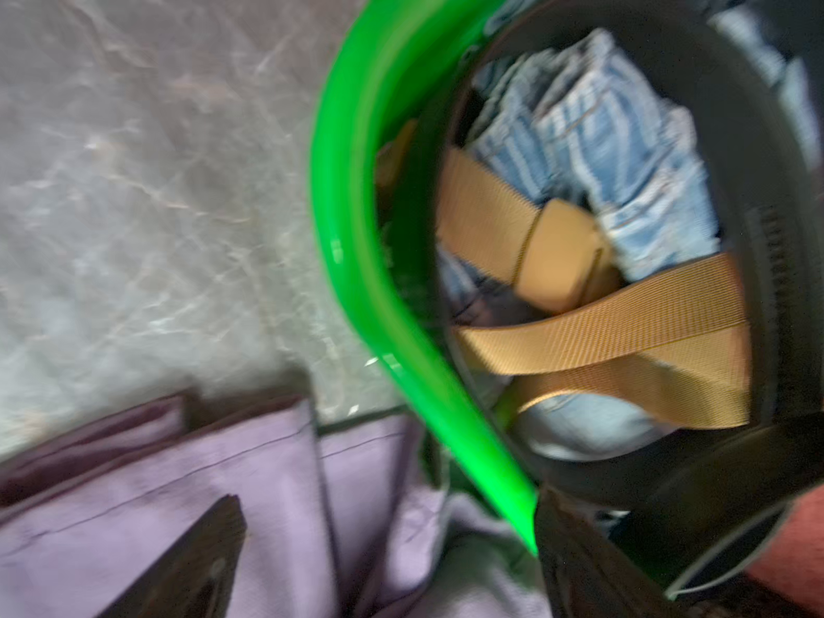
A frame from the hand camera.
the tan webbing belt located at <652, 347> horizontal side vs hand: right
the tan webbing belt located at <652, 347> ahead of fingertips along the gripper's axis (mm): 93
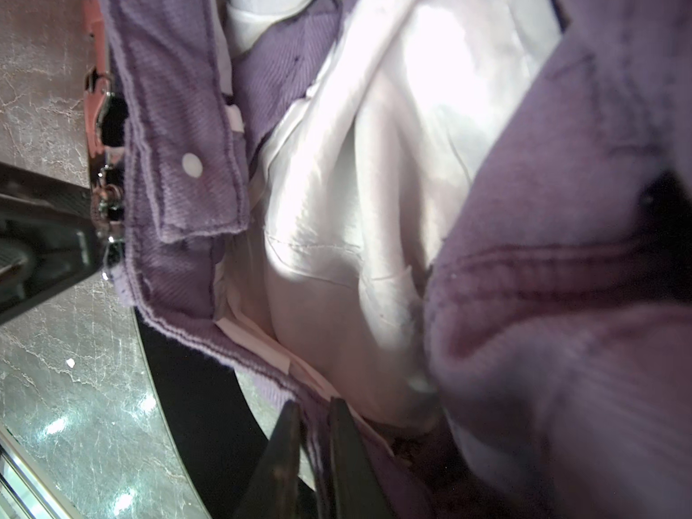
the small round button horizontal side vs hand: left
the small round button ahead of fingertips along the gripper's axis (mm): 37
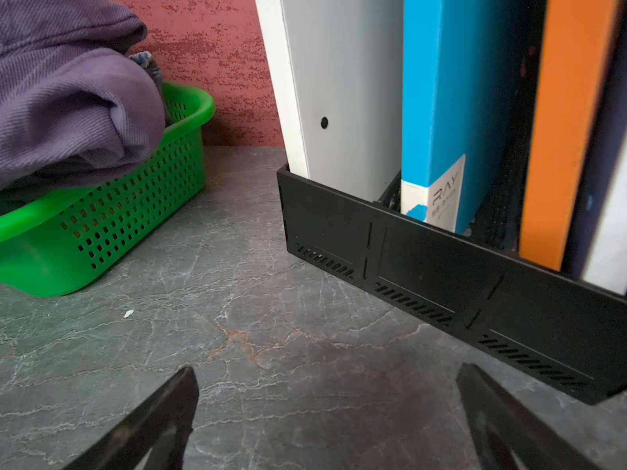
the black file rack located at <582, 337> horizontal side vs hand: right
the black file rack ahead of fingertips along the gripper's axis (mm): 49
